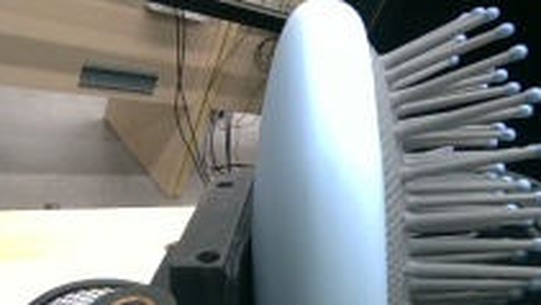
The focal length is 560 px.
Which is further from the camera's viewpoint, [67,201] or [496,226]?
[67,201]

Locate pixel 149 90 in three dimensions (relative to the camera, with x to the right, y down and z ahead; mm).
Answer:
(-338, -172, 1624)

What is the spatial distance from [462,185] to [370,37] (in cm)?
143.8

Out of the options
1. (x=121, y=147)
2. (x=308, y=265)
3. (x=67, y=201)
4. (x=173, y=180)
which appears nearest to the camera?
(x=308, y=265)

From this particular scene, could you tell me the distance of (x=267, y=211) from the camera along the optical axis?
0.261ft

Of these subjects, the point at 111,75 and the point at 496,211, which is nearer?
the point at 496,211

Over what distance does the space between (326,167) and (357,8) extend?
145.5cm

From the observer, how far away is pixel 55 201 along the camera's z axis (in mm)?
1615

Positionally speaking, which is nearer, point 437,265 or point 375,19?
point 437,265

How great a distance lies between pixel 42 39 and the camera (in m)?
1.396

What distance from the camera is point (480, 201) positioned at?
0.090 m

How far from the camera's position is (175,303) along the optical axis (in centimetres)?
7.4

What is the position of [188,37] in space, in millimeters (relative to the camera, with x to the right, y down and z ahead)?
(-222, -316, 1578)

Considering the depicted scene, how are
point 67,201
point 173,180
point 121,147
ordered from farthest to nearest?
point 121,147, point 173,180, point 67,201

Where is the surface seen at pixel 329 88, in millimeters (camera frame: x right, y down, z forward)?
(9, -9, 80)

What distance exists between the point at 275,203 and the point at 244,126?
1.826 metres

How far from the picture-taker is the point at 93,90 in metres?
1.542

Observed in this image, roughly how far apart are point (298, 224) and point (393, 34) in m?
1.511

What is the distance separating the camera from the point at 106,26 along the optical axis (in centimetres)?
145.9

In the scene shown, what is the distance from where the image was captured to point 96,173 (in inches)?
71.90

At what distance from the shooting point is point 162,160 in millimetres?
1854

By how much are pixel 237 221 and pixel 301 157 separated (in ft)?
0.070
